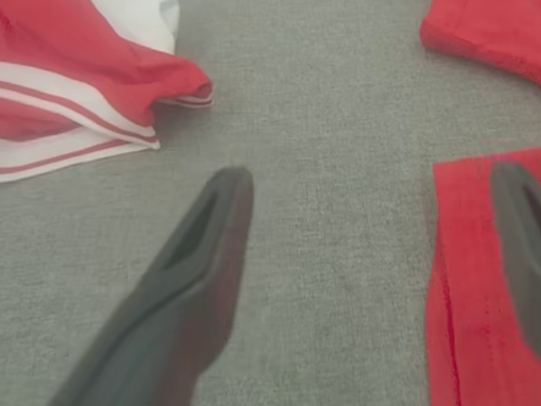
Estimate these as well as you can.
(1) Point [23, 61] is how far from the camera in centimeters?
Solution: 29.3 cm.
(2) Please verify whether the lens is less than 47 cm from point [438, 180]. Return a boolean.
Solution: True
(3) please estimate depth for point [74, 209]
I need it in centimeters.
Solution: 26.9 cm.
